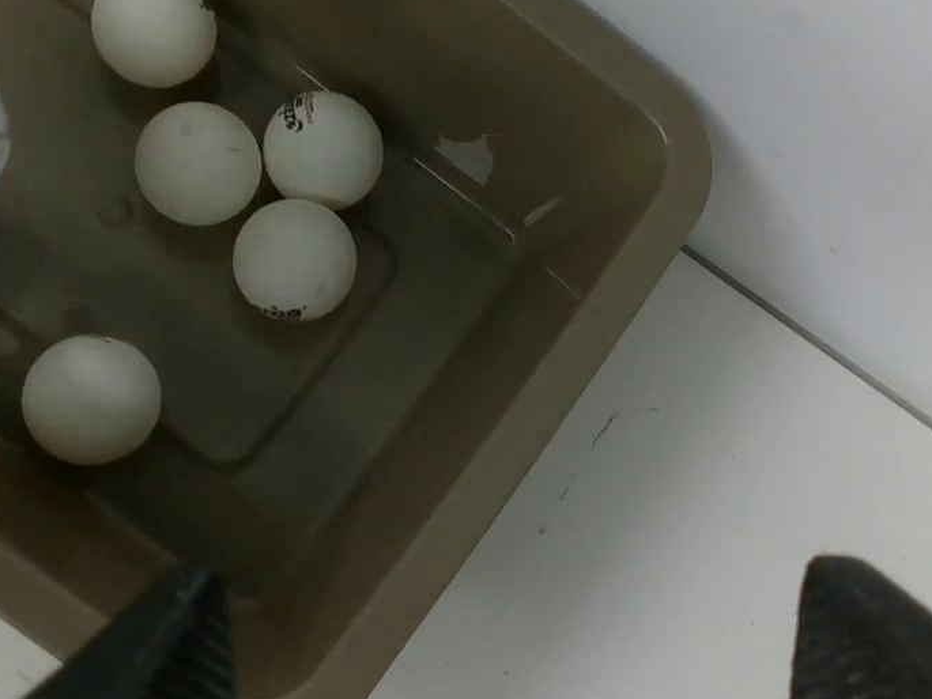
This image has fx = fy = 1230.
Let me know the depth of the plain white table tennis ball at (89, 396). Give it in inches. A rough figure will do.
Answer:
15 inches
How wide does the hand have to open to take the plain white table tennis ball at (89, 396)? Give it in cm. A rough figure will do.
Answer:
4 centimeters
